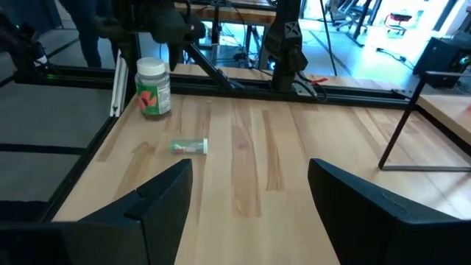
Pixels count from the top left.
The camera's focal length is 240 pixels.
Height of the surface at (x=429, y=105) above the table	14.1cm
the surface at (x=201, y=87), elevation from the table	1.7cm
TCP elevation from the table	21.4cm
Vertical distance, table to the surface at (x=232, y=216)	0.0cm
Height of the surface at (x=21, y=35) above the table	11.6cm
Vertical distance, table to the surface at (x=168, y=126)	0.0cm
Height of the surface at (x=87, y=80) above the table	1.6cm
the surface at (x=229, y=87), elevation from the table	2.7cm
